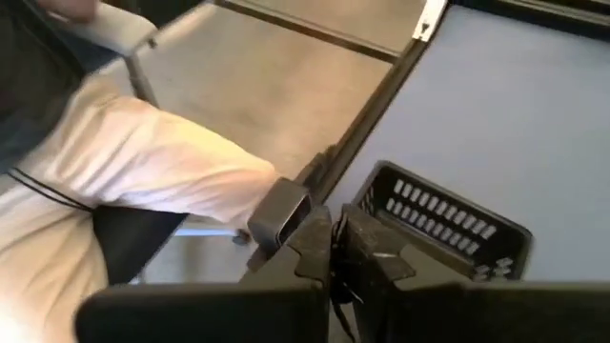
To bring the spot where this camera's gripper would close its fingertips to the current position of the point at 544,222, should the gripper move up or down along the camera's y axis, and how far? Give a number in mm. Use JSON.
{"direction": "down", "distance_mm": 26}

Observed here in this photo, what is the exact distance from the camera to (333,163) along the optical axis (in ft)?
0.95

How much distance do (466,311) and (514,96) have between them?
37.1 centimetres

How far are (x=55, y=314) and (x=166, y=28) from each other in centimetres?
171.7

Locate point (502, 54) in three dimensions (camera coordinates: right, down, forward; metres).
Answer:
(0.238, -0.136, 0.366)

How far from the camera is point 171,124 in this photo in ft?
1.86

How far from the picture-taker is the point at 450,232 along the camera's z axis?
22.9 cm

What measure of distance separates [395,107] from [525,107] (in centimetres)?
13.6

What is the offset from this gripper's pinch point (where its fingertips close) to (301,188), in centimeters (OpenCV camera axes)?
(-1.2, -0.5, 10.7)

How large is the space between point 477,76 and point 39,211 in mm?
628

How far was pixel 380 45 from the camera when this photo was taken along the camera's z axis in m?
1.55

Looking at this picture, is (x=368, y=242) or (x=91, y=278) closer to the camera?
(x=368, y=242)

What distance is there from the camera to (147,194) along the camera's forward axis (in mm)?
534

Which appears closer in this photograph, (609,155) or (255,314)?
(255,314)

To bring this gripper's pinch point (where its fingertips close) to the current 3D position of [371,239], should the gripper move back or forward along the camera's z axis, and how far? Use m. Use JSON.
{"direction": "back", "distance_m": 0.033}

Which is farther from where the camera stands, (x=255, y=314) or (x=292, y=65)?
(x=292, y=65)

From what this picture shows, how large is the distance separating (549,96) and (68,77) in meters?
0.66

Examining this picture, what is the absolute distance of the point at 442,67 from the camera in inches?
14.12

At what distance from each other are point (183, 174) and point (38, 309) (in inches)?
10.48

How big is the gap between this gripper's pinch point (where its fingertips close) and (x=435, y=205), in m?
0.14

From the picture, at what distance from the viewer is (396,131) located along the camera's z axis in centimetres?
31.1

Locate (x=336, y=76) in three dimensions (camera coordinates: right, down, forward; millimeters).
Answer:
(155, -432, 1447)

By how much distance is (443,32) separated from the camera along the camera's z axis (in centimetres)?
39.4

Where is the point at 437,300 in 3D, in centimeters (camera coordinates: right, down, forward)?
(1.9, 1.9, 4.4)

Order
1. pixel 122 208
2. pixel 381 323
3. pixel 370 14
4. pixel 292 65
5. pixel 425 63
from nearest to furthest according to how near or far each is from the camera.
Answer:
pixel 381 323
pixel 425 63
pixel 122 208
pixel 292 65
pixel 370 14

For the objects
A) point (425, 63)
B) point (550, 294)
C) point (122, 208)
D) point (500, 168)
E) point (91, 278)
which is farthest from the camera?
point (122, 208)

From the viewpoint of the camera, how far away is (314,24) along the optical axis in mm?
1671
